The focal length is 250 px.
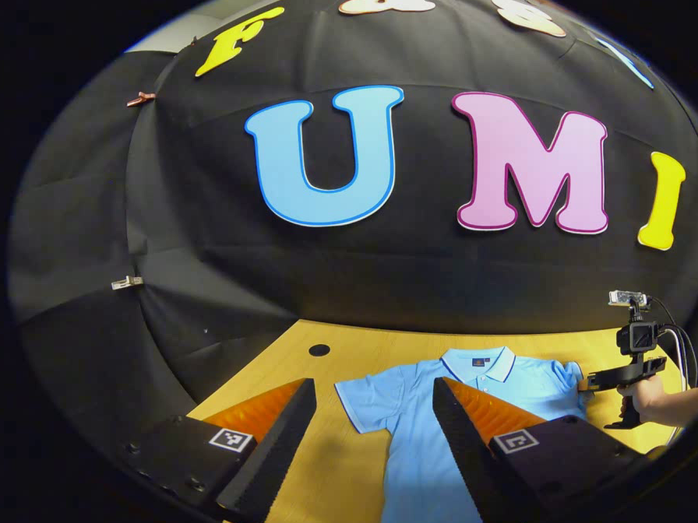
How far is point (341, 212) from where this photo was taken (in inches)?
18.12

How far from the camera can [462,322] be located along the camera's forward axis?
0.526 meters

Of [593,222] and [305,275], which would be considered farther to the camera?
[305,275]

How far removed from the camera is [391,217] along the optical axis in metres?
0.445

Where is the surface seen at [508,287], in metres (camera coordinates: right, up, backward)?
(0.323, -0.059, -0.438)

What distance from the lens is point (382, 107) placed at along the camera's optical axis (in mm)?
363

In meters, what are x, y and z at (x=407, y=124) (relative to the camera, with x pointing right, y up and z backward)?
(0.092, 0.271, -0.368)

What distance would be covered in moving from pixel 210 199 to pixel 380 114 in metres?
0.449

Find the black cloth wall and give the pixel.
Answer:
(378, 281)

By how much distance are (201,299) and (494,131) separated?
2.692 feet

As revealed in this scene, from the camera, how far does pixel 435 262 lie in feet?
1.521

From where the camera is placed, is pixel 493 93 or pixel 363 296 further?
pixel 363 296

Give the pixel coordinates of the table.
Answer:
(300, 483)

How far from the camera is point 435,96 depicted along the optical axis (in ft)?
1.085

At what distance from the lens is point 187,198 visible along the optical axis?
56.6cm

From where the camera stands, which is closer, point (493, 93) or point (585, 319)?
point (493, 93)

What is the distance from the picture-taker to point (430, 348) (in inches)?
20.36

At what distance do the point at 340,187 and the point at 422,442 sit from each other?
0.501 meters

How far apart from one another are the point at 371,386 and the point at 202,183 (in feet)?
2.142
